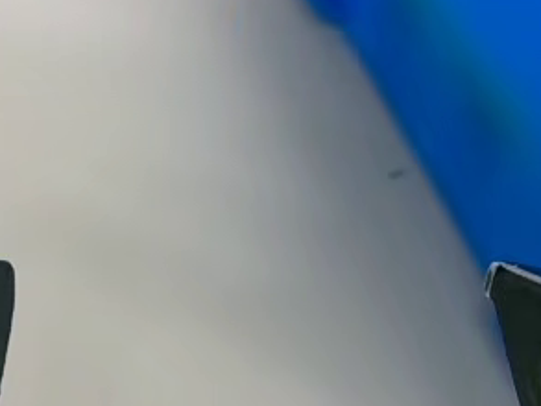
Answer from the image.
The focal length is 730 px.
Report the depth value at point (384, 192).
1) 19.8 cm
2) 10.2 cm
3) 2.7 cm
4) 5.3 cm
1
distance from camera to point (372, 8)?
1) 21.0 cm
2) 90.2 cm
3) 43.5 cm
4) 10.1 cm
1
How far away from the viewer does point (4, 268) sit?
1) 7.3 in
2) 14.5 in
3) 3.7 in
3
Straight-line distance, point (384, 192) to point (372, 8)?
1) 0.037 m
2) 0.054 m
2
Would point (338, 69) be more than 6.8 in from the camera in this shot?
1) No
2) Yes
2
